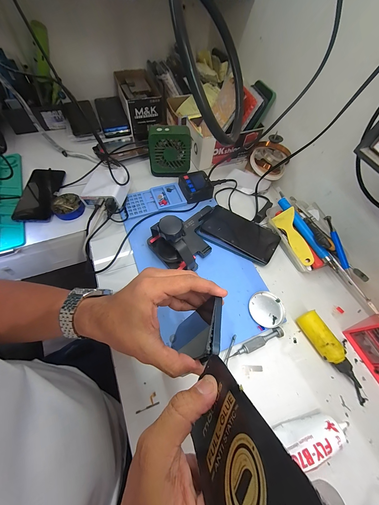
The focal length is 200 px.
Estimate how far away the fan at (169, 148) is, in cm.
49.1
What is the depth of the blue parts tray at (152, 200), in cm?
47.1
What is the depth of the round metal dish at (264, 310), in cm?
37.6
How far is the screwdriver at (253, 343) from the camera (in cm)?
34.3
